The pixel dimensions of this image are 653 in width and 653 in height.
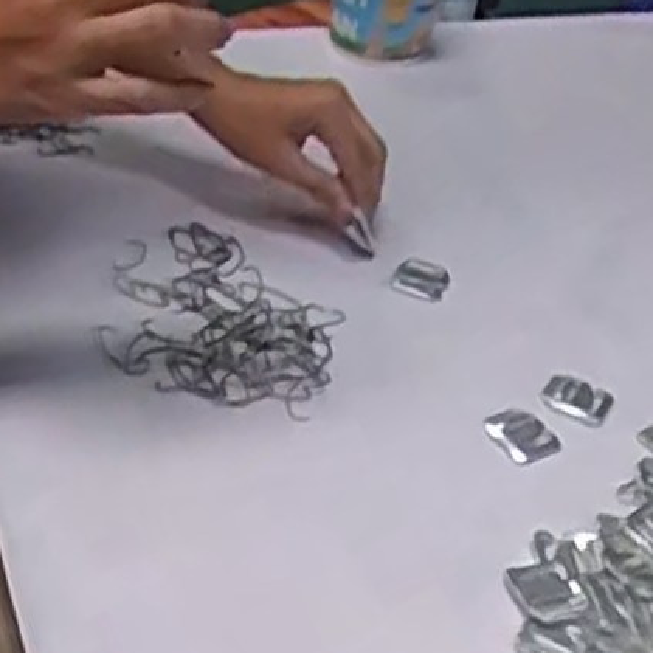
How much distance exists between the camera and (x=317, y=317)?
0.688 meters

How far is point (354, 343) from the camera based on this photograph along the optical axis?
0.679 metres

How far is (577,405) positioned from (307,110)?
0.729ft

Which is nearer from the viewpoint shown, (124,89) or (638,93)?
(124,89)

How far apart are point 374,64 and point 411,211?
21.6 centimetres

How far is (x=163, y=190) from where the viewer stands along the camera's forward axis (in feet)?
2.507

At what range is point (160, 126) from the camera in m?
0.783

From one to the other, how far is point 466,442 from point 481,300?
0.127 m

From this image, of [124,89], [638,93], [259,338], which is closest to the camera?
[124,89]

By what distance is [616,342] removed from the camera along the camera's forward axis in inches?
27.86

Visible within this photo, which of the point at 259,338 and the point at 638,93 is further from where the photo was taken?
the point at 638,93

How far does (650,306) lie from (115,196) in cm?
32.9

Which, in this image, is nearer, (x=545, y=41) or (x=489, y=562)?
(x=489, y=562)

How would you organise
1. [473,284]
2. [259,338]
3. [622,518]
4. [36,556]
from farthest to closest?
1. [473,284]
2. [259,338]
3. [622,518]
4. [36,556]

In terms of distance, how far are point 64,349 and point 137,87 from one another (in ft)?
0.740

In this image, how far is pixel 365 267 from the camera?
28.94 inches

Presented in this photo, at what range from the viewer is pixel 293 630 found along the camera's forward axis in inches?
20.37

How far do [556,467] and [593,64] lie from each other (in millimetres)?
492

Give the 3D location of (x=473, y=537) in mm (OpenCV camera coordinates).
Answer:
(69, 99, 574)

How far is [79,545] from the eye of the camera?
0.522 metres

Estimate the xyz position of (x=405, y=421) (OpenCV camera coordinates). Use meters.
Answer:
(0.040, 0.049, 0.632)

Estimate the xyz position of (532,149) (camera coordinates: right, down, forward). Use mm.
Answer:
(143, -123, 877)

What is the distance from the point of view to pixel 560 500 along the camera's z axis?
602 mm
